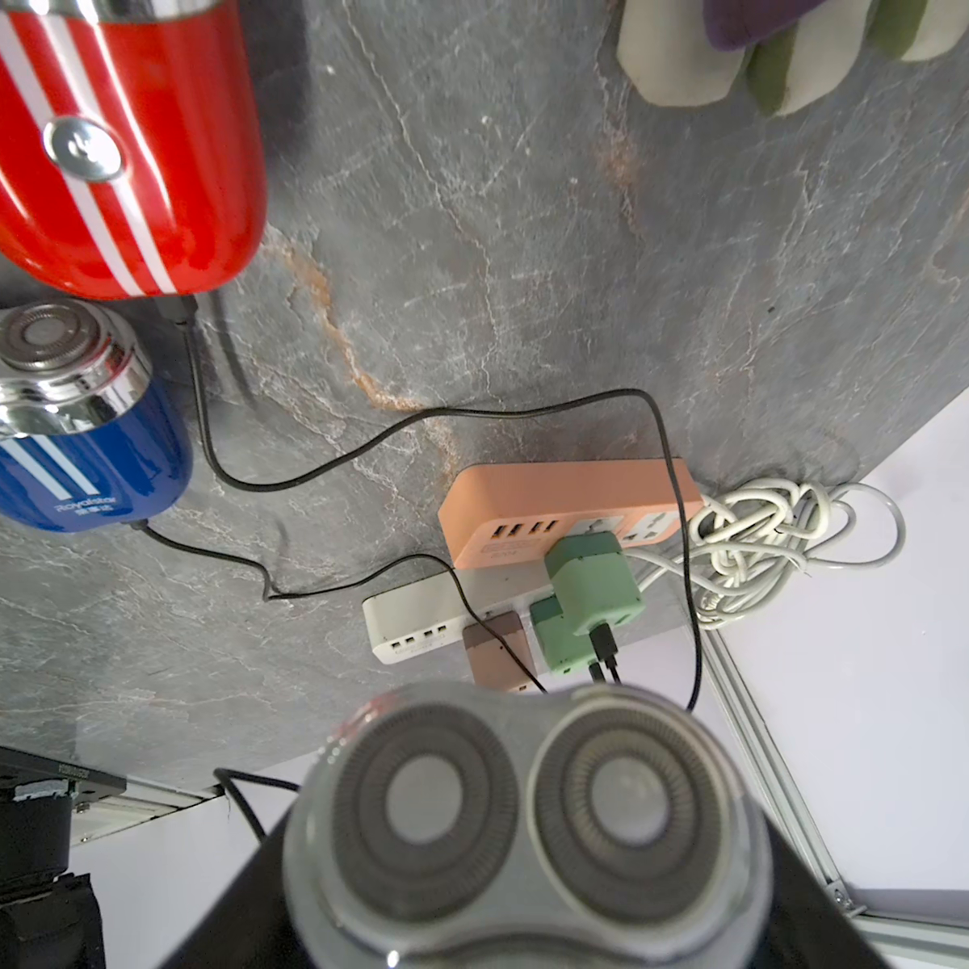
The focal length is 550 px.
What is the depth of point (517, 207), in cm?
16.8
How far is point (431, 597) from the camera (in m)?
0.36
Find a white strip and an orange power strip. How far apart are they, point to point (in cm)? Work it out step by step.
White strip: at (48, 446), depth ≈ 13.9 cm
Orange power strip: at (511, 506), depth ≈ 27.2 cm
Offset in the image plane ≈ 12.2 cm
Depth offset = 27.2 − 13.9 = 13.3 cm
Total distance = √(offset in the image plane² + depth offset²) = √(12.2² + 13.3²) = 18.0 cm
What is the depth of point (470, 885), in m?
0.06
